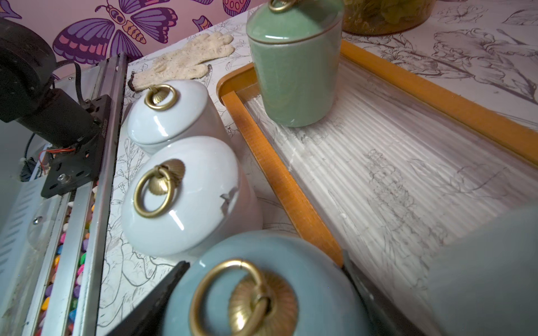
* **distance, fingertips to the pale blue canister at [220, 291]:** 1.6 inches.
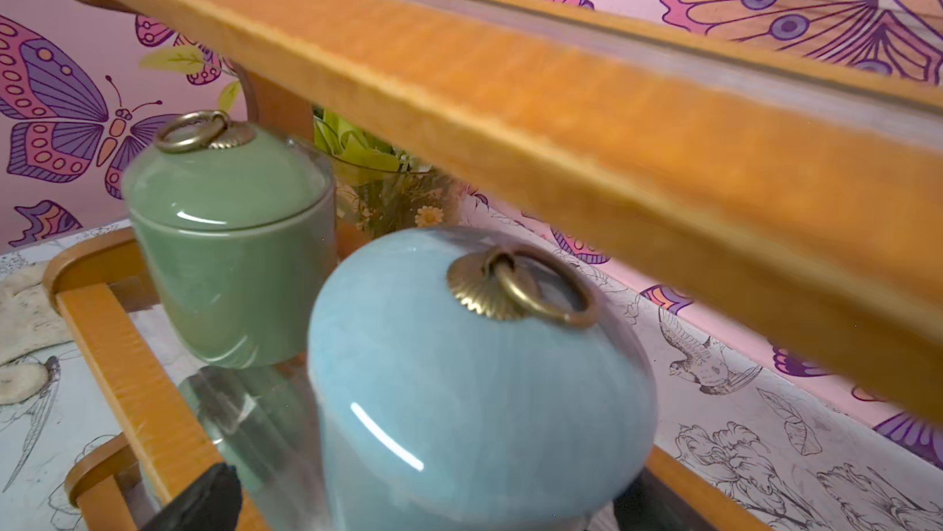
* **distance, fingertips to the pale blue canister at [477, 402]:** 1.5 inches.
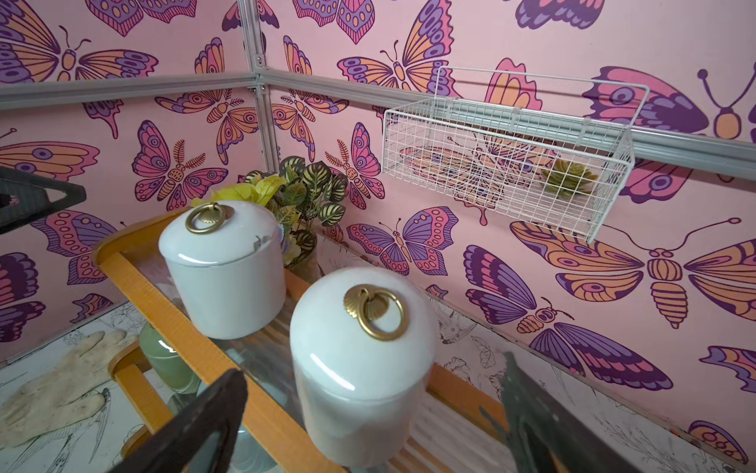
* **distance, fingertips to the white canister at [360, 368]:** 0.6 inches.
